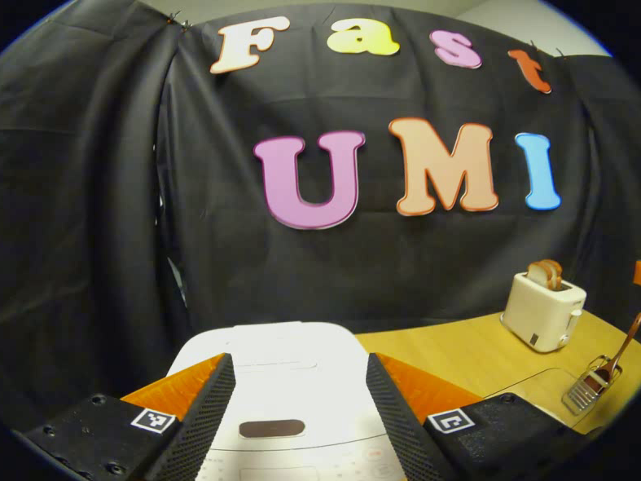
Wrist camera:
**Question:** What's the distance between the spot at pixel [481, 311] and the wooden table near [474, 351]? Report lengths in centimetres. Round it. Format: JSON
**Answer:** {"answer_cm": 32}

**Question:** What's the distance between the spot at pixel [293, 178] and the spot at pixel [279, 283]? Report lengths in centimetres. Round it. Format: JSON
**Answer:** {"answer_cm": 36}

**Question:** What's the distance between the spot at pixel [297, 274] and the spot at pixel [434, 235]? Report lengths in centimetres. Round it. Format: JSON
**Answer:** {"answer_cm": 43}

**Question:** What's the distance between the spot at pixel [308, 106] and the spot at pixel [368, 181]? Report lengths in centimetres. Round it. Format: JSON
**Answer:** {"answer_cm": 32}

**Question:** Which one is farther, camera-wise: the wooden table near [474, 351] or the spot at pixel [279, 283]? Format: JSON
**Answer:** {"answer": "spot at pixel [279, 283]"}

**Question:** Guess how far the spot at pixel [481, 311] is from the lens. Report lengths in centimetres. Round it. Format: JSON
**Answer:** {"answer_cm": 74}

